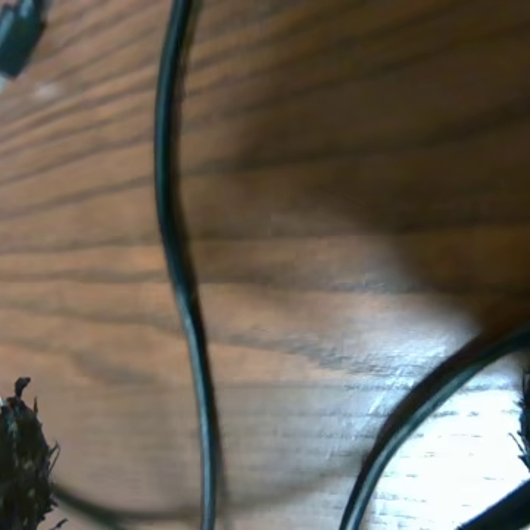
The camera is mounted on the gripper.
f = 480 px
Do you need to move left to be aligned with the small plug? Answer in JSON. -> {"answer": true}
How far forward, along the gripper's axis, is the small plug from the tips of the jaws? (Unit: m) Roughly is fine. Answer in JSON. -> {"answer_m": 0.09}
Relative to the claw's center line in the wrist camera, how far up or down is the small plug? (Unit: m) Roughly is fine. Answer in JSON. Count down as positive. -> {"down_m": -0.08}
